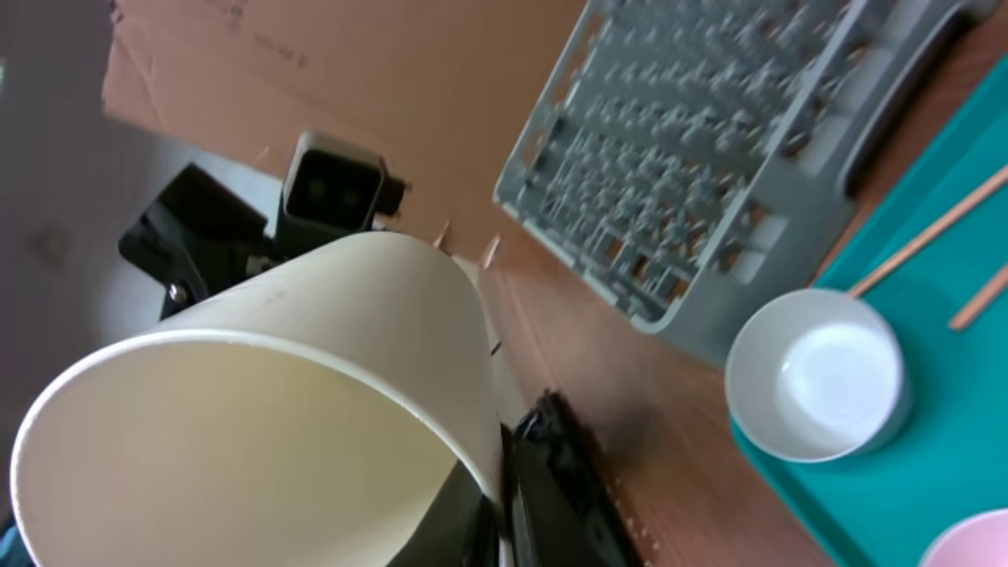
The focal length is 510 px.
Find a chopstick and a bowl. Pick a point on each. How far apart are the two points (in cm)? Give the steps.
Chopstick: at (996, 181), depth ≈ 32.7 cm
Bowl: at (816, 391), depth ≈ 38.0 cm
Difference in the image plane ≈ 16.9 cm
Depth difference = 38.0 - 32.7 = 5.3 cm
Total distance = √(difference in the image plane² + depth difference²) = √(16.9² + 5.3²) = 17.7 cm
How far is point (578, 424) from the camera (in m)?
0.61
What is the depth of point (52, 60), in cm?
200.4
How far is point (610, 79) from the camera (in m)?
0.72
